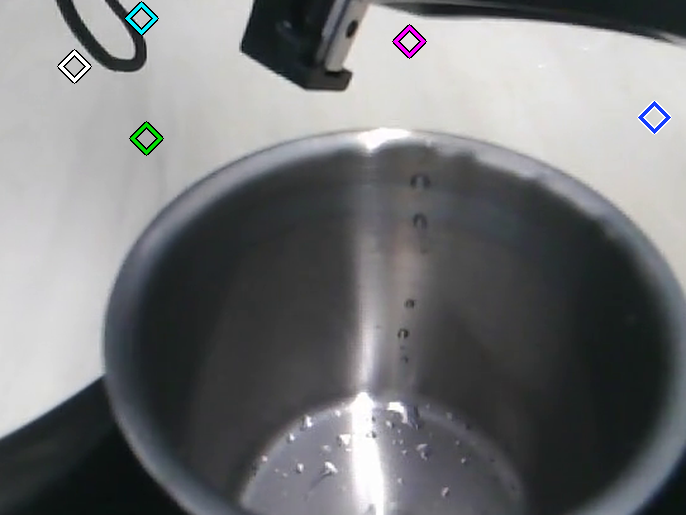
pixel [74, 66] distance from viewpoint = 31.1 cm
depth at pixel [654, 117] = 28.9 cm
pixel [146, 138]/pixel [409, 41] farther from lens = pixel [409, 41]
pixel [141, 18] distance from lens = 35.2 cm
